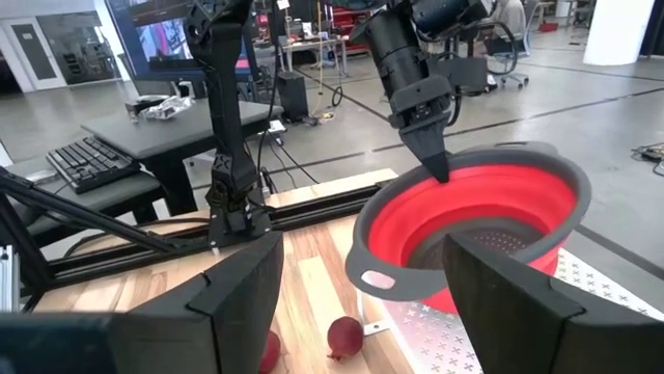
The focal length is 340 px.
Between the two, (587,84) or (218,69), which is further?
(587,84)

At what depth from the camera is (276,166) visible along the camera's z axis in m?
3.19

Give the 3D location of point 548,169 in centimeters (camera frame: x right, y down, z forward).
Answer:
(21.2, -1.7, 32.7)

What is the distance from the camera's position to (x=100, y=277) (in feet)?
2.09

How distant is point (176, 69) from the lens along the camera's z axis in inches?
39.69

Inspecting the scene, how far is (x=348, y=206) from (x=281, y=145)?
9.828 ft

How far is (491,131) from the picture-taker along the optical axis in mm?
3390

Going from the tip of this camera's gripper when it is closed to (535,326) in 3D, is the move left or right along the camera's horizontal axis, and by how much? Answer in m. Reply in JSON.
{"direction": "right", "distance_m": 0.029}

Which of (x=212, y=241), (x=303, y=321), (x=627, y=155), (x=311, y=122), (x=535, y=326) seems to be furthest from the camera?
(x=311, y=122)

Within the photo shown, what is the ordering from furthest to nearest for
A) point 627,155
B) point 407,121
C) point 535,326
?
point 627,155, point 407,121, point 535,326

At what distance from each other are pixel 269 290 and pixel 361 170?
284.9cm

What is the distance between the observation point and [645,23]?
4.63 m

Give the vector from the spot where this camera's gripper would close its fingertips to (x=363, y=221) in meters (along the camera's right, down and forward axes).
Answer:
(0.023, 0.018, 0.244)

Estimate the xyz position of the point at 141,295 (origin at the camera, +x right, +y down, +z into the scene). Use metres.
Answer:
(-0.333, 0.190, 0.584)

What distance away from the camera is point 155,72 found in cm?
110.3

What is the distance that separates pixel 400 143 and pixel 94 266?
302.5 cm

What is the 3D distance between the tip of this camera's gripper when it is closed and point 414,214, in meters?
0.30

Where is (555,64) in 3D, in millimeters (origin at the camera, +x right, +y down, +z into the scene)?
(3649, -1992, 5423)

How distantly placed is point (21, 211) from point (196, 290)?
82.7 centimetres

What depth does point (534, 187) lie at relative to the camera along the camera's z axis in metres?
0.34

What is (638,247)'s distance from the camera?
1.74 metres

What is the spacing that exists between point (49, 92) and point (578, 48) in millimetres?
9196

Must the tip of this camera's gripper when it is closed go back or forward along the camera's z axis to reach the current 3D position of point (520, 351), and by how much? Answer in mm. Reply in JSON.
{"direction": "back", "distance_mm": 40}

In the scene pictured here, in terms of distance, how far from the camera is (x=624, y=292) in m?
0.31

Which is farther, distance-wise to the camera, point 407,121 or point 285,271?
point 285,271

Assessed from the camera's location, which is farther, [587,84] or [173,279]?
[587,84]

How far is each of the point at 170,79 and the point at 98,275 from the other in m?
0.67
